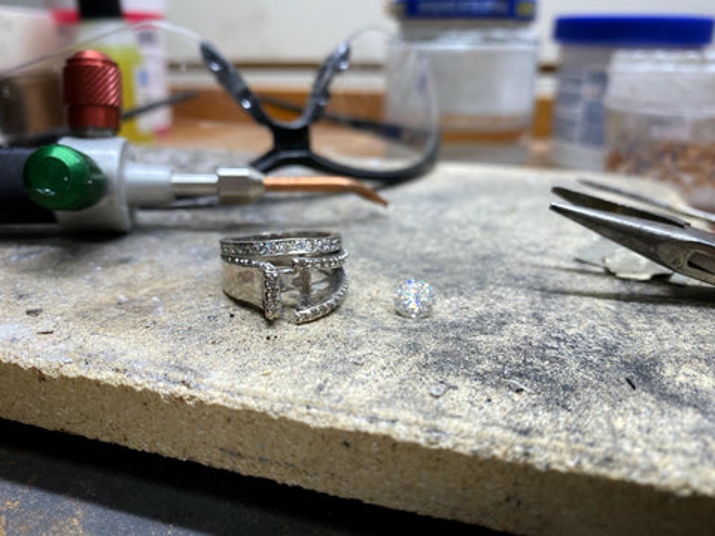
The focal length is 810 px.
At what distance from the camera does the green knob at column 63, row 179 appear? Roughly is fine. It's about 0.16 m away.
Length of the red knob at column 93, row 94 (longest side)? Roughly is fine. 0.02 m end to end.
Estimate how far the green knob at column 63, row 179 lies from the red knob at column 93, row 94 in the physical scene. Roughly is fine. Estimated: 0.03 m.
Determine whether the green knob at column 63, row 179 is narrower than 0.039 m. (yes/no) Yes
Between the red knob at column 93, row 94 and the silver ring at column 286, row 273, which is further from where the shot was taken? The red knob is more distant.
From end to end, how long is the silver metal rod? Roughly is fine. I'd guess 0.01 m.
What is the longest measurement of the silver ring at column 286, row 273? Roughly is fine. Around 0.02 m, longest side.
